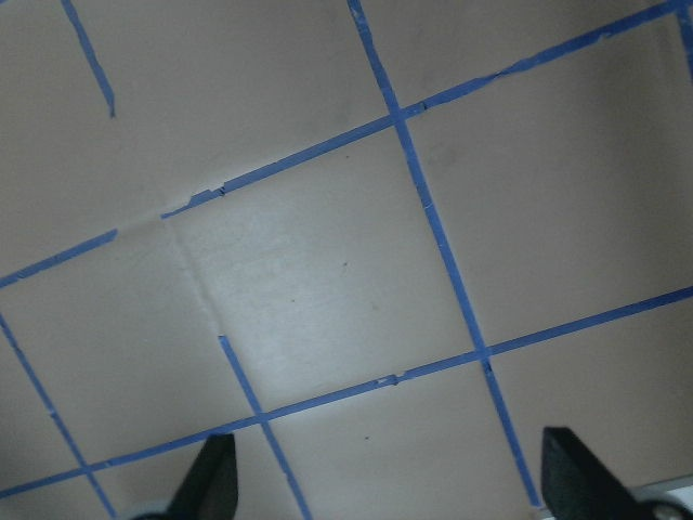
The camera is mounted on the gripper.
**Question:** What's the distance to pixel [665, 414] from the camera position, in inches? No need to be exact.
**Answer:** Maybe 19 inches.

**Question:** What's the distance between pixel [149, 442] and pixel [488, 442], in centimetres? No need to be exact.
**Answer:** Somewhere around 39 centimetres.

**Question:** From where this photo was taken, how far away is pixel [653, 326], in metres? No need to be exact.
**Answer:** Roughly 0.46 metres from the viewpoint.

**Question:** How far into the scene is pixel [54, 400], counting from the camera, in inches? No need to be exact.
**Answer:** Approximately 24 inches.

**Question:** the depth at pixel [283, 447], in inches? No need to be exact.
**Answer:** About 23 inches.

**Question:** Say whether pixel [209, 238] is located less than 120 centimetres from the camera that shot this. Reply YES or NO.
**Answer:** YES.

